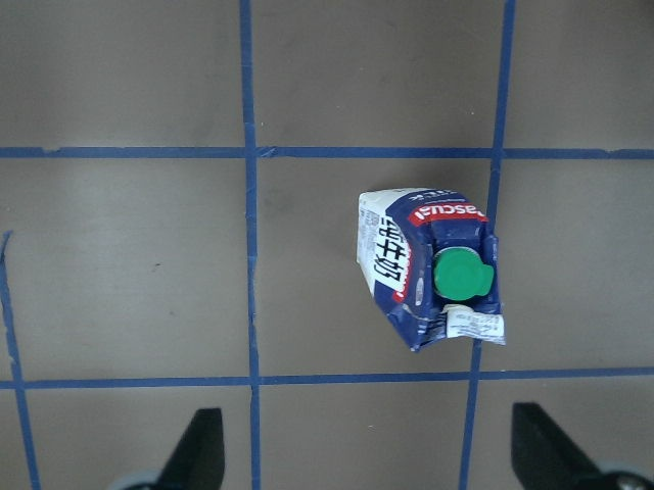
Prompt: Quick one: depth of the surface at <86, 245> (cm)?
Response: 46.1 centimetres or so.

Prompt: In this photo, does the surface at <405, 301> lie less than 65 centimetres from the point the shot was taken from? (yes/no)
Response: yes

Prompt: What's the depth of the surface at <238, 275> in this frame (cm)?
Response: Roughly 47.7 centimetres.

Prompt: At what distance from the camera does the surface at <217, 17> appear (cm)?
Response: Estimated at 41.7 centimetres.

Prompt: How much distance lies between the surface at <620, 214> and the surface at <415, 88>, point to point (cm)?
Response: Around 24.8 centimetres, point to point.

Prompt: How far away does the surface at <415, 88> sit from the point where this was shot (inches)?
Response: Estimated at 17.4 inches.

